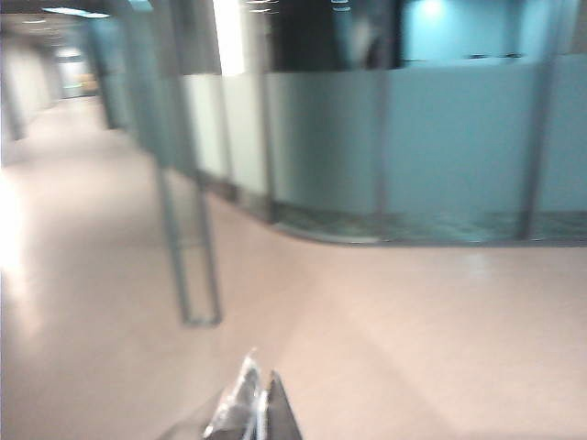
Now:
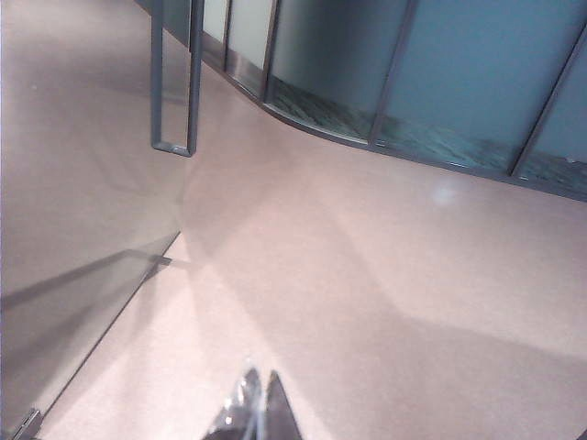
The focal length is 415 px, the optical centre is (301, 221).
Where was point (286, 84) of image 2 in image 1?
[288, 204]
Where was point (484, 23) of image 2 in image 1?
[453, 115]
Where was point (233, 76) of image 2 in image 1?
[240, 204]
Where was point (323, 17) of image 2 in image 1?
[308, 145]
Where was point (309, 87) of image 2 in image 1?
[310, 203]
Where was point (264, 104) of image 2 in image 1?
[273, 225]
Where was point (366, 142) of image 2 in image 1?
[376, 238]
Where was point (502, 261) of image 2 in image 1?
[541, 340]
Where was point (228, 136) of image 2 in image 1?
[247, 267]
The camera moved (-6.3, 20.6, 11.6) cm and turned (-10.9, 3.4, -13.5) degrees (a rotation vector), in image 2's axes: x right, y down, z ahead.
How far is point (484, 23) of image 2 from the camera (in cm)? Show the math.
In image 1: (453, 115)
Lens distortion: small
With the camera's turn undone = (453, 115) rotated by (10.9, -3.4, 13.5) degrees = (465, 68)
Parallax in y = 68 - 23 = 45 px
Pixels from centre = 68 - 221 = -153 px
Depth = (focal length * move down - pixels from centre * move ahead) / parallax = (415 * 20.6 - (-153) * 11.6) / 45 = (8549 - (-1774.8)) / 45 = 10323.8 / 45 = 229.4 cm
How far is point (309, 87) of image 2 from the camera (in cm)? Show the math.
In image 1: (310, 203)
Lens distortion: small
With the camera's turn undone = (310, 203) rotated by (10.9, -3.4, 13.5) degrees = (299, 123)
Parallax in y = 123 - 87 = 36 px
Pixels from centre = 123 - 221 = -98 px
Depth = (focal length * move down - pixels from centre * move ahead) / parallax = (415 * 20.6 - (-98) * 11.6) / 36 = (8549 - (-1136.8)) / 36 = 9685.8 / 36 = 269.0 cm
